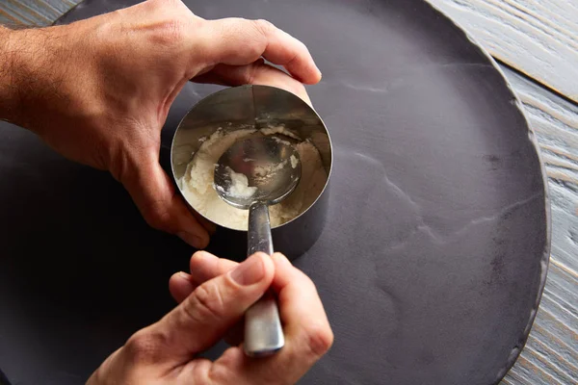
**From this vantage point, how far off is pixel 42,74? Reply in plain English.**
In camera coordinates, pixel 42,74 has a depth of 499 mm.

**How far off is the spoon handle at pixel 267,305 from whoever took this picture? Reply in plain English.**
In this image, the depth of the spoon handle at pixel 267,305 is roughly 413 mm.

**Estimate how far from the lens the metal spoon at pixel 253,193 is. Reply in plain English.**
Looking through the camera, the metal spoon at pixel 253,193 is about 520 mm away.

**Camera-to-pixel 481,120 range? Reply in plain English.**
Pixel 481,120 is at a depth of 558 mm.

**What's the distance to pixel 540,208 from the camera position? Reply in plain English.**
Looking through the camera, pixel 540,208 is about 529 mm away.

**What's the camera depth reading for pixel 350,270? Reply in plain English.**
The depth of pixel 350,270 is 519 mm.

